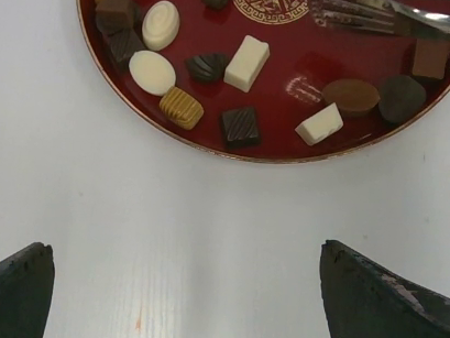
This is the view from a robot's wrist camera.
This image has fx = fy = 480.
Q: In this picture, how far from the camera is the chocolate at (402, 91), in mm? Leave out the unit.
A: 322
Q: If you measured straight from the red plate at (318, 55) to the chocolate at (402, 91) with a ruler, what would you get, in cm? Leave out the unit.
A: 6.6
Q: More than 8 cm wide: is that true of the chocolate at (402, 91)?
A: No.
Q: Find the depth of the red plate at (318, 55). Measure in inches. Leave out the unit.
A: 13.9
